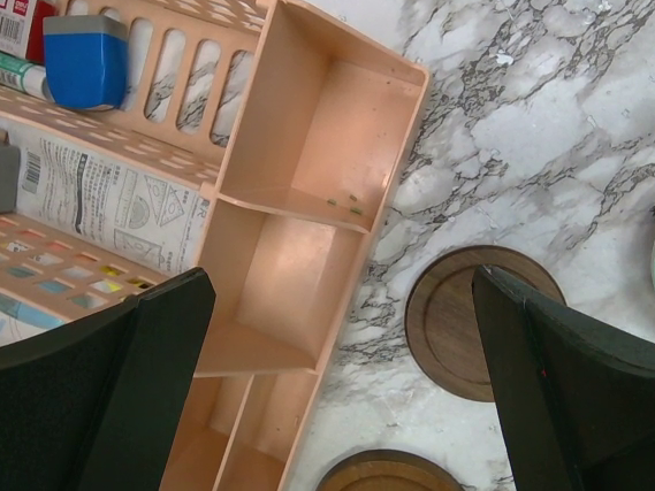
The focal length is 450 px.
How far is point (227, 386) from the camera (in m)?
0.279
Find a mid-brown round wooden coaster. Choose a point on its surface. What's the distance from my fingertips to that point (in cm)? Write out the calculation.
Where the fingertips would meet: at (341, 277), depth ≈ 14.9 cm
Mid-brown round wooden coaster: at (371, 470), depth ≈ 26.7 cm
Forward = object depth - fingertip depth = 26.7 - 14.9 = 11.8 cm
Right of the fingertips ≈ 1.2 cm
Down from the fingertips ≈ 13.1 cm
Distance = √(forward² + right² + down²) = √(11.8² + 1.2² + 13.1²) = 17.7 cm
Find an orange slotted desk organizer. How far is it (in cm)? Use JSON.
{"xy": [327, 123], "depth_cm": 26.2}
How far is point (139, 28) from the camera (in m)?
0.279
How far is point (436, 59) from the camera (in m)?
0.250
